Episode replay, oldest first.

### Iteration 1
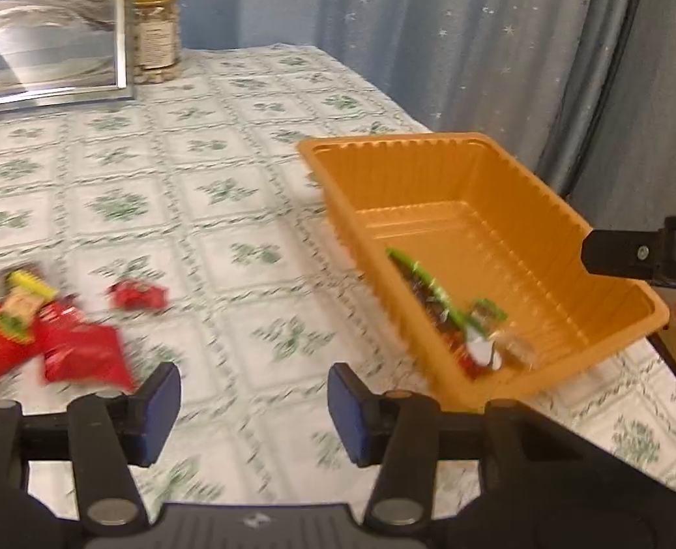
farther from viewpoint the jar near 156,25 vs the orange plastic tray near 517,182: The jar
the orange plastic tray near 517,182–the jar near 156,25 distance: 48.9 cm
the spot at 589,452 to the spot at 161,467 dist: 22.3 cm
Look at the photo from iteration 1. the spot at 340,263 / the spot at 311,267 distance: 2.6 cm

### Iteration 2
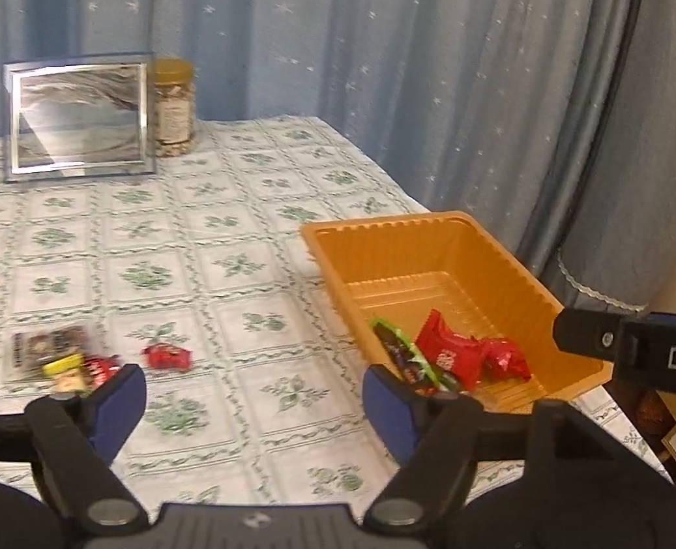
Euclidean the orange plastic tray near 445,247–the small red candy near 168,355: 33.2 cm
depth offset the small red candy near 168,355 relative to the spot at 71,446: 30.4 cm
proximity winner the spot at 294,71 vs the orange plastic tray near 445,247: The orange plastic tray near 445,247
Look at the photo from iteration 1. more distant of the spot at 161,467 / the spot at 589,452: The spot at 161,467
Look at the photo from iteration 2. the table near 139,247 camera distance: 50.0 cm
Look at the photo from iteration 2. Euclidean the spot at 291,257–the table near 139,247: 16.8 cm
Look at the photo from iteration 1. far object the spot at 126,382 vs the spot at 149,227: The spot at 149,227
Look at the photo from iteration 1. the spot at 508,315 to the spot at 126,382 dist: 28.7 cm
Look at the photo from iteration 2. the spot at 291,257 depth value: 53.7 cm
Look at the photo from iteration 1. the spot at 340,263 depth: 38.8 cm
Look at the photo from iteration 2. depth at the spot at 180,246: 51.7 cm
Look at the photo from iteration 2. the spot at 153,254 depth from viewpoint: 49.7 cm
